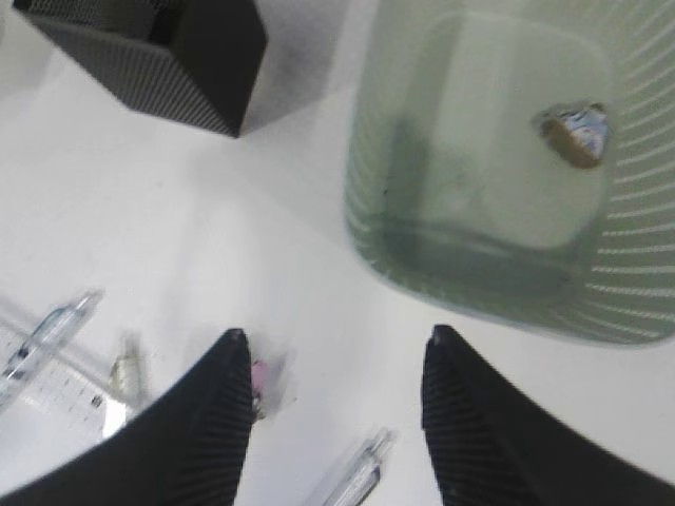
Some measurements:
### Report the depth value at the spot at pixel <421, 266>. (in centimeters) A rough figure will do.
29

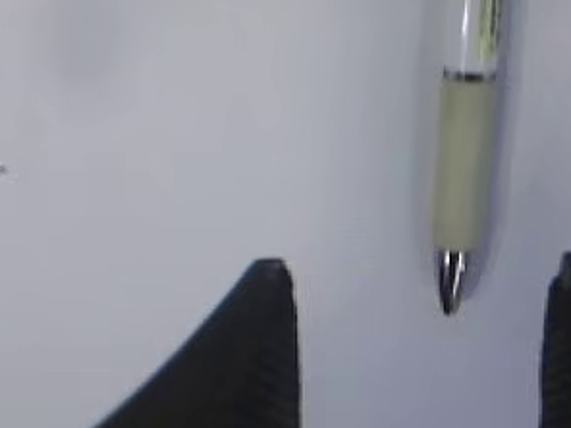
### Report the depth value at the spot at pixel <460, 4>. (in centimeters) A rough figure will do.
19

